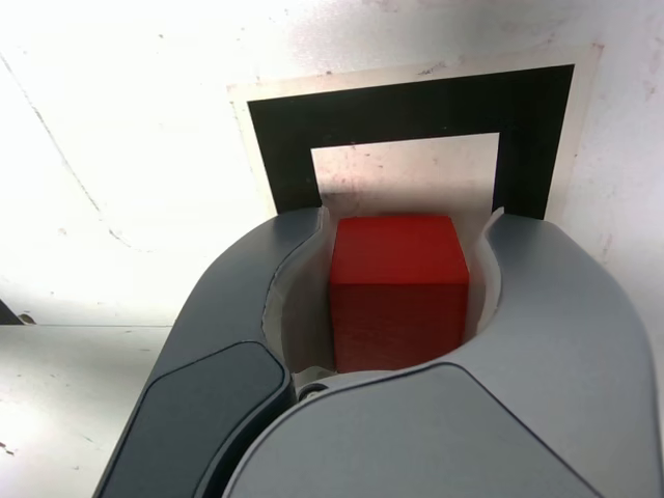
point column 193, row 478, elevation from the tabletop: 0.11 m
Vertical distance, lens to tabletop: 0.13 m
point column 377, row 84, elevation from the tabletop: 0.00 m
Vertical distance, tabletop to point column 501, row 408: 0.10 m
